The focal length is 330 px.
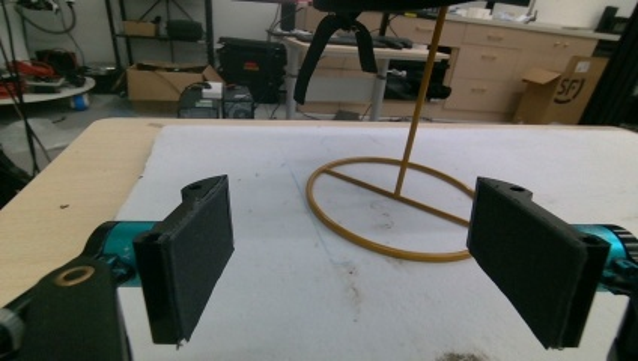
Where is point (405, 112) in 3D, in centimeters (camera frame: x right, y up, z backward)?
(76.1, 60.2, -288.3)

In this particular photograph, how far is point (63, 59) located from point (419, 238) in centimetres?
308.2

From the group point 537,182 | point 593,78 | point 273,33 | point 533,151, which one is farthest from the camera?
point 593,78

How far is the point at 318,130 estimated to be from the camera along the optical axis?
16.66 inches

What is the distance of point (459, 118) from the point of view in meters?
2.955

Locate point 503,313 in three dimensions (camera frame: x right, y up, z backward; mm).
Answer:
(103, -75, -181)

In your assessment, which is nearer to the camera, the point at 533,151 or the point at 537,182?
the point at 537,182

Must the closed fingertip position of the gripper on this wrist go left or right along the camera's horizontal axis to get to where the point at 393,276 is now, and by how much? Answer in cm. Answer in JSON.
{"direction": "right", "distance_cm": 3.6}

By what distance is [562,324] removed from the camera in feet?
0.226

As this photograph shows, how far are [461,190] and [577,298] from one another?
259 mm

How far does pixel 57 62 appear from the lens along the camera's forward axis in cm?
239.8

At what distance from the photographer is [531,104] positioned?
270.5cm

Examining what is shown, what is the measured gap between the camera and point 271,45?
2.596m

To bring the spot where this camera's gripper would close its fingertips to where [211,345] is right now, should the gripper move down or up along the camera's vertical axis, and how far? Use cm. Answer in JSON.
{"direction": "down", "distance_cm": 6.8}

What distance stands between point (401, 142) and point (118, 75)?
2878 millimetres

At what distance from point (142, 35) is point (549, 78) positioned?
3.187 m

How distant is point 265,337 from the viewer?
6.07 inches

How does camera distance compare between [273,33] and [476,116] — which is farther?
[476,116]

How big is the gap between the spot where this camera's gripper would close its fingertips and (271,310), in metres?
0.088

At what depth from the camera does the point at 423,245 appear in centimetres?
22.8

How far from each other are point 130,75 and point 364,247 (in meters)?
2.459

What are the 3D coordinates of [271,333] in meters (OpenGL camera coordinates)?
(-0.023, -0.074, -0.157)

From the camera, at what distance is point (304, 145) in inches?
14.70

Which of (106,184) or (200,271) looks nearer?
(200,271)

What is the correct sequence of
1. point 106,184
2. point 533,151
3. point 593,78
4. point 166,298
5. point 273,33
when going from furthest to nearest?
1. point 593,78
2. point 273,33
3. point 533,151
4. point 106,184
5. point 166,298

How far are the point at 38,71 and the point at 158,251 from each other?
2748 mm

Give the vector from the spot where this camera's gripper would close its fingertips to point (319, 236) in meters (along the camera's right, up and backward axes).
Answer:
(-0.009, -0.032, -0.113)
